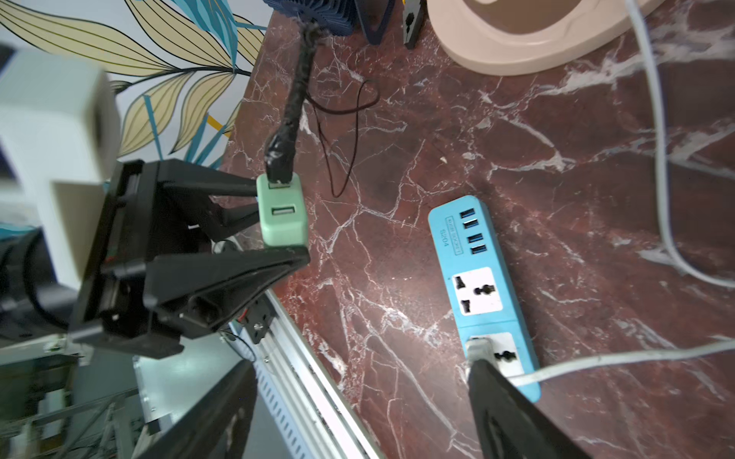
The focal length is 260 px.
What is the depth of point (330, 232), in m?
0.37
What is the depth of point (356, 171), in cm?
35.2
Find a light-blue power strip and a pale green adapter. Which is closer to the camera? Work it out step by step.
Light-blue power strip: pixel (483, 300), depth ≈ 21.9 cm
Pale green adapter: pixel (281, 207), depth ≈ 14.6 cm
Comparison: 14.6 < 21.9
Closer to the camera: pale green adapter
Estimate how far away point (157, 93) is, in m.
0.51
